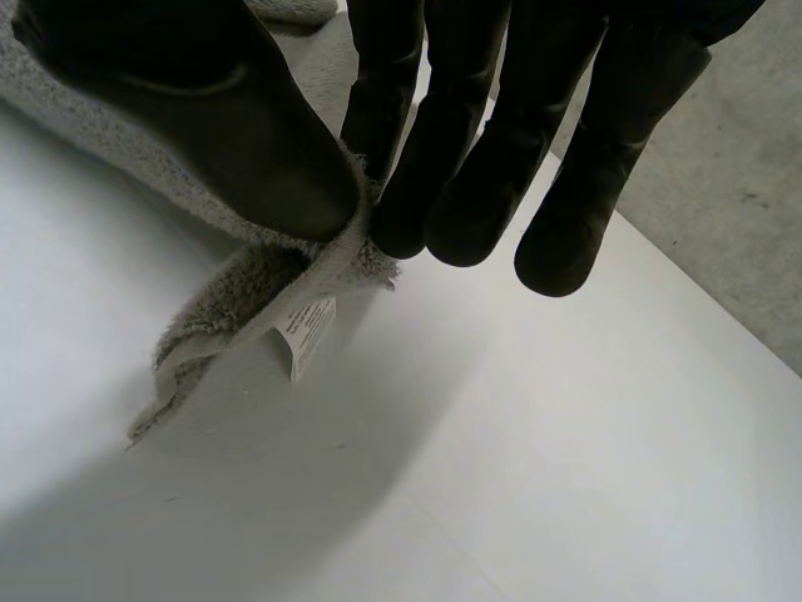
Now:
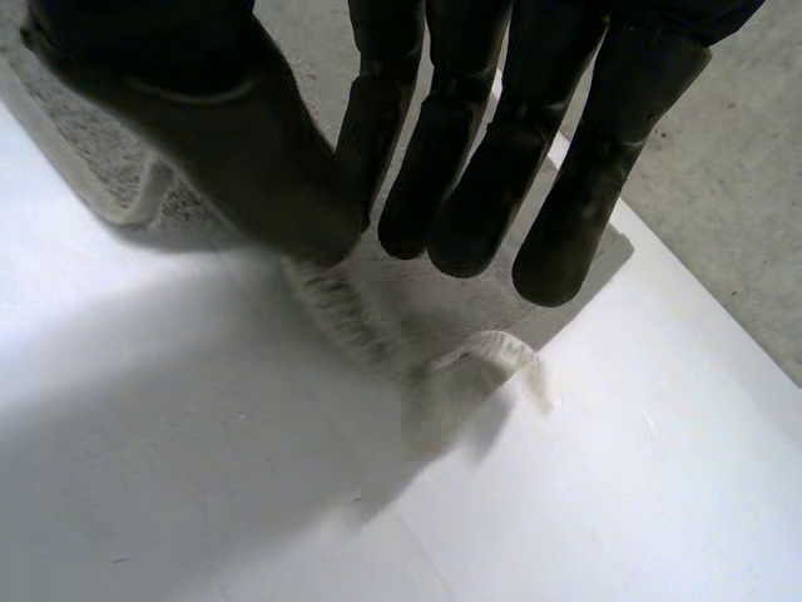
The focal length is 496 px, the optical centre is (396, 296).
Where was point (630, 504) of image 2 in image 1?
[573, 431]
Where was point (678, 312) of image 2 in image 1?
[621, 266]
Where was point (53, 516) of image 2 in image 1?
[120, 473]
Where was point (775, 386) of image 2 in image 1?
[713, 322]
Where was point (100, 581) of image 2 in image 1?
[162, 513]
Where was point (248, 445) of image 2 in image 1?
[253, 413]
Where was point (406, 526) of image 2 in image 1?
[384, 461]
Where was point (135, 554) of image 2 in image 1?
[183, 495]
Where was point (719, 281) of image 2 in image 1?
[661, 232]
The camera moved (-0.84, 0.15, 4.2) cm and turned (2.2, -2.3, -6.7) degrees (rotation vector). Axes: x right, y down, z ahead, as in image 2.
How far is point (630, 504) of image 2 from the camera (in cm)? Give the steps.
Match in image 1: (573, 431)
Lens distortion: small
Without the rotation = (573, 431) rotated by (-2.2, 2.3, 6.7) degrees = (579, 475)
Disparity in x = 579 - 630 = -51 px
Pixels from centre = 579 - 396 = 183 px
Depth = (focal length * move right - pixels from centre * move ahead) / disparity = (496 * (-0.84) - 183 * 4.2) / (-51) = (-416.64 - 768.6) / (-51) = -1185.24 / (-51) = 23.2 cm
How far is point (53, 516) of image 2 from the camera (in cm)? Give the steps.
Match in image 1: (120, 473)
Lens distortion: small
Without the rotation = (120, 473) rotated by (-2.2, 2.3, 6.7) degrees = (123, 458)
Disparity in x = 123 - 53 = 70 px
Pixels from centre = 123 - 396 = -273 px
Depth = (focal length * move right - pixels from centre * move ahead) / disparity = (496 * (-0.84) - (-273) * 4.2) / 70 = (-416.64 - (-1146.6)) / 70 = 729.96 / 70 = 10.4 cm
